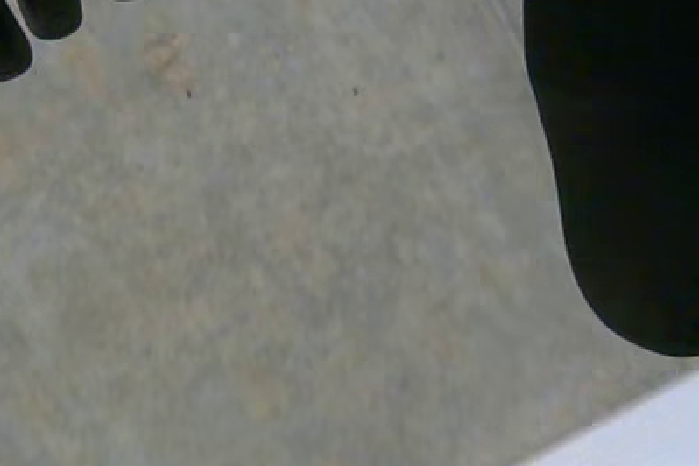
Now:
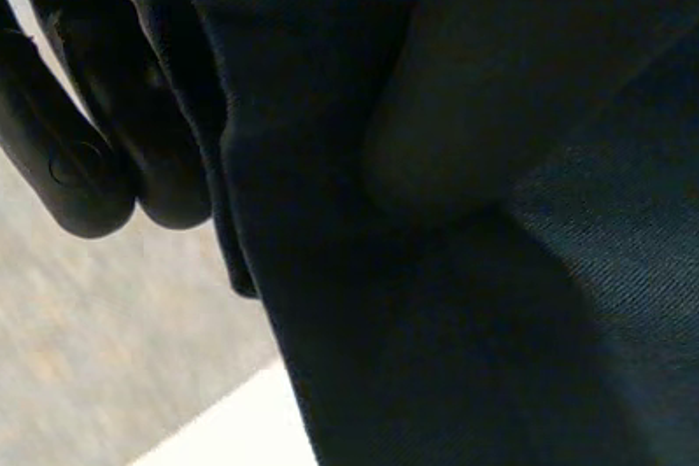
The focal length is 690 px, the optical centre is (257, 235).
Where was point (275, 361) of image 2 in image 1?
[573, 430]
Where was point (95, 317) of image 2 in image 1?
[327, 338]
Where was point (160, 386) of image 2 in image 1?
[405, 443]
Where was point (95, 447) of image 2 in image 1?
out of view
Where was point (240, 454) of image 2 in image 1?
out of view
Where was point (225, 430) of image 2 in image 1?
out of view
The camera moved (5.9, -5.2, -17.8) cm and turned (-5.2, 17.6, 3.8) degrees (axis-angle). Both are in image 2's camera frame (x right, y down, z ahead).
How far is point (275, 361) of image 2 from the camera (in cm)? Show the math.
Match in image 1: (573, 430)
Lens distortion: small
With the camera's turn undone = (573, 430) rotated by (5.2, -17.6, -3.8) degrees = (347, 338)
Disparity in x = 347 - 275 = 72 px
Pixels from centre = 347 - 257 = 90 px
Depth = (focal length · move right - pixels from centre · move ahead) / disparity = (690 · 5.9 - 90 · (-17.8)) / 72 = (4071 - (-1602)) / 72 = 5673 / 72 = 78.8 cm
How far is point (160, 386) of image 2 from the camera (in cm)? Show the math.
Match in image 1: (405, 443)
Lens distortion: small
With the camera's turn undone = (405, 443) rotated by (5.2, -17.6, -3.8) degrees = (201, 370)
Disparity in x = 201 - 160 = 41 px
Pixels from centre = 201 - 257 = -56 px
Depth = (focal length · move right - pixels from centre · move ahead) / disparity = (690 · 5.9 - (-56) · (-17.8)) / 41 = (4071 - 996.8) / 41 = 3074.2 / 41 = 75.0 cm
